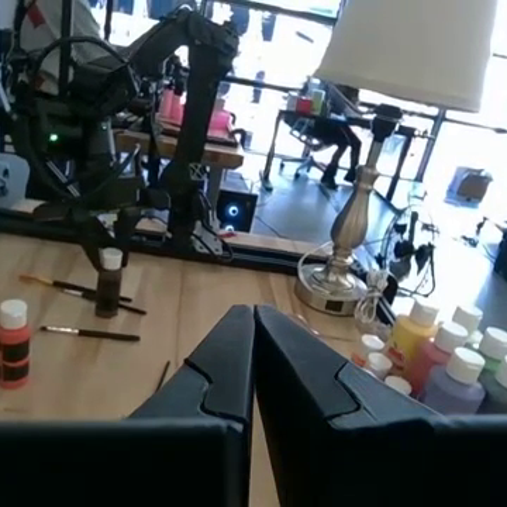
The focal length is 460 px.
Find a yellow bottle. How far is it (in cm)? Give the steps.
Location: (414, 328)
Opposite edges: (388, 358), (433, 305)
Size in the image = √((433 - 388)² + (358 - 305)²) = 70 px
Physical size ≈ 7.7 cm
Depth = focal length · physical size / size in the image = 460 · 7.7 / 70 = 50.6 cm
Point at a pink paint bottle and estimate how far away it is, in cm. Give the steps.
Location: (434, 352)
Opposite edges: (409, 381), (459, 326)
Size in the image = √((459 - 409)² + (381 - 326)²) = 74 px
Physical size ≈ 7.7 cm
Depth = focal length · physical size / size in the image = 460 · 7.7 / 74 = 47.9 cm
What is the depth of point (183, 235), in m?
0.874
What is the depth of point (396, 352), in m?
0.514
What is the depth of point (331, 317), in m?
0.770
